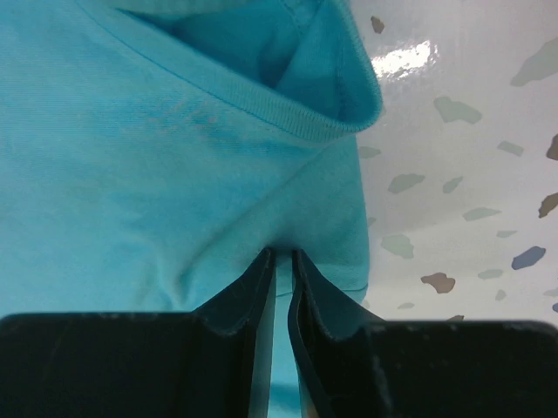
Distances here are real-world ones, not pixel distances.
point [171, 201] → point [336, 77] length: 7.8 centimeters
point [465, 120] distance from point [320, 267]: 8.4 centimeters
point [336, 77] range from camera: 10.7 centimeters
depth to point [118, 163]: 12.6 centimeters
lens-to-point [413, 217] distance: 14.5 centimeters
